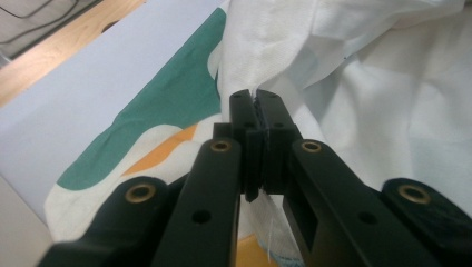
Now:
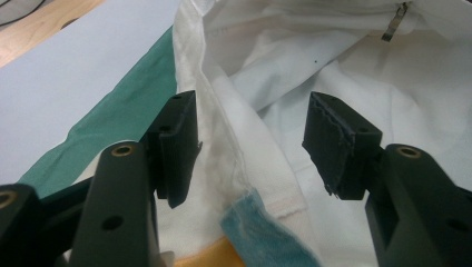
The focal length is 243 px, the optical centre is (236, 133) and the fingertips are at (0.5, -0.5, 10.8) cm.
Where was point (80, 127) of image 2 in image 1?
[124, 113]
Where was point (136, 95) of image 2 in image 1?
[172, 83]
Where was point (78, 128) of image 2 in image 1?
[123, 114]
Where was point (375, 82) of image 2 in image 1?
[394, 75]
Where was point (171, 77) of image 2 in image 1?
[204, 67]
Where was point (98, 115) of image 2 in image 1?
[139, 101]
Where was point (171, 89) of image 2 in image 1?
[204, 78]
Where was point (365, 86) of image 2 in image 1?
[384, 79]
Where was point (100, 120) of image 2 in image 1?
[141, 106]
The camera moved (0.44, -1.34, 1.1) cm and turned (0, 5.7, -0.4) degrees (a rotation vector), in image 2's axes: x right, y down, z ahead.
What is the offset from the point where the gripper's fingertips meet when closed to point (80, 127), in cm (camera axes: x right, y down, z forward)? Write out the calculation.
Match in image 1: (124, 113)
Lens distortion: small
With the camera's turn undone = (124, 113) rotated by (0, -5.7, 0.4) degrees = (93, 111)
Disparity in y = 111 − 127 = -16 px
Pixels from centre = 111 − 133 = -22 px
Depth = (focal length × move down − pixels from centre × move ahead) ÷ disparity = (243 × (-1.34) − (-22) × 1.1) ÷ (-16) = (-325.62 − (-24.2)) ÷ (-16) = -301.42 ÷ (-16) = 18.8 cm
Right of the camera = (x − centre x) × depth ÷ focal length = (80 − 236) × 18.8 ÷ 243 = -12.1 cm
Down from the camera = (y − centre y) × depth ÷ focal length = (127 − 133) × 18.8 ÷ 243 = -0.5 cm
Offset = (right, down, depth) − fingertips = (-12.1, -0.5, 18.8) − (0.5, -0.5, 10.8) = (-12.6, 0.0, 8.0) cm
Would closing now pinch that exact spot? no
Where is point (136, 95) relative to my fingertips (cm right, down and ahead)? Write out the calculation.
Match in image 1: (172, 83)
Lens distortion: small
With the camera's turn undone = (172, 83) rotated by (0, -5.7, 0.4) degrees = (146, 81)
Disparity in y = 81 − 95 = -14 px
Pixels from centre = 81 − 133 = -52 px
Depth = (focal length × move down − pixels from centre × move ahead) ÷ disparity = (243 × (-1.34) − (-52) × 1.1) ÷ (-14) = (-325.62 − (-57.2)) ÷ (-14) = -268.42 ÷ (-14) = 19.2 cm
Right of the camera = (x − centre x) × depth ÷ focal length = (136 − 236) × 19.2 ÷ 243 = -7.9 cm
Down from the camera = (y − centre y) × depth ÷ focal length = (95 − 133) × 19.2 ÷ 243 = -3.0 cm
Offset = (right, down, depth) − fingertips = (-7.9, -3.0, 19.2) − (0.5, -0.5, 10.8) = (-8.4, -2.5, 8.4) cm
Would closing now pinch that exact spot? no
